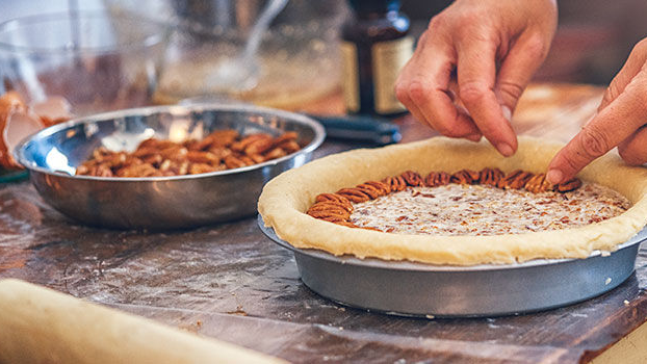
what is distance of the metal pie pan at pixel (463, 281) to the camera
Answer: 83.2cm
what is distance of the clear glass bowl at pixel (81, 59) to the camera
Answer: 126.4cm
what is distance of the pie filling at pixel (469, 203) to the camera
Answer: 95.6cm
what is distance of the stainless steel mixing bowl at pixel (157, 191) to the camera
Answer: 98.2cm
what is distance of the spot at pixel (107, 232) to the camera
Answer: 101.5cm
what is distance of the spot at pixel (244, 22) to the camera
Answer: 143.8cm
